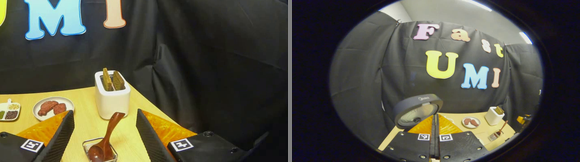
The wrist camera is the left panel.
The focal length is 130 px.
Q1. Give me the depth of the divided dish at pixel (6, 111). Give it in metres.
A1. roughly 0.340 metres

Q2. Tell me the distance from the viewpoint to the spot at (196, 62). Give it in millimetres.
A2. roughly 799 millimetres

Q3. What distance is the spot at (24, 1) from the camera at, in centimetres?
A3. roughly 32.4 centimetres

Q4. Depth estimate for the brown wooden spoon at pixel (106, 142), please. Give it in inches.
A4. roughly 11.8 inches

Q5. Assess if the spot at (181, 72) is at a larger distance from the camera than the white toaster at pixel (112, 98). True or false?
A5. true

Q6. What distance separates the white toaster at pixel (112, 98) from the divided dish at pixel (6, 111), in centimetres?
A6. roughly 54.1 centimetres

